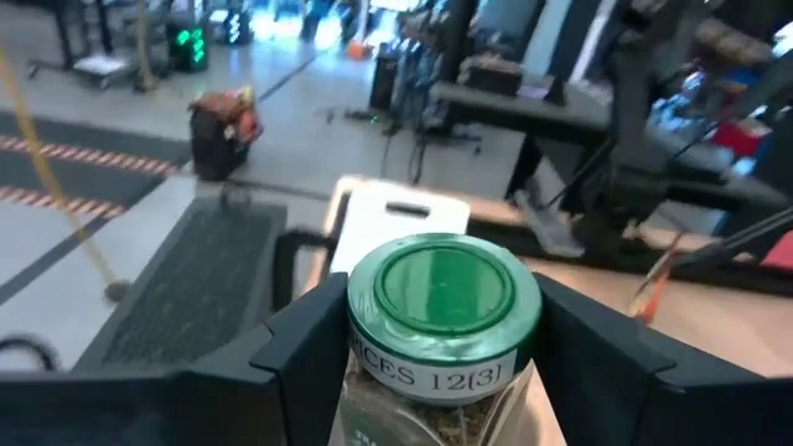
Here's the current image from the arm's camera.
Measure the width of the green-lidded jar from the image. around 3.8 cm
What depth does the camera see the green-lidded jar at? around 8.8 cm
